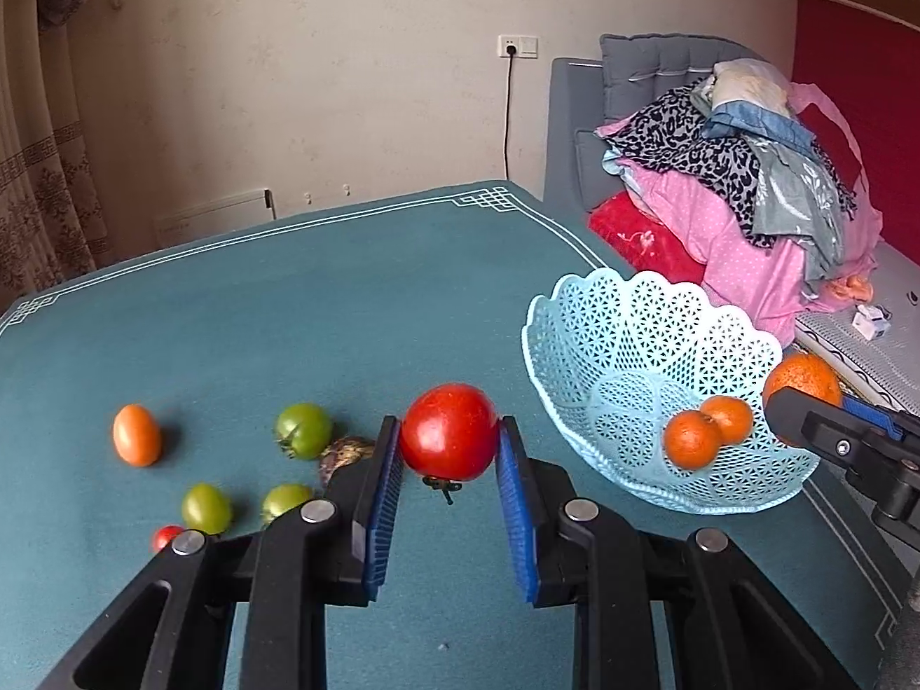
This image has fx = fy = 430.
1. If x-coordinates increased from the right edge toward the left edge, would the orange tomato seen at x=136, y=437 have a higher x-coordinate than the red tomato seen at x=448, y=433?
Yes.
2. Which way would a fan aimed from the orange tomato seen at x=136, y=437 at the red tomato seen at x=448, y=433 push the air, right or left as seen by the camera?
Right.
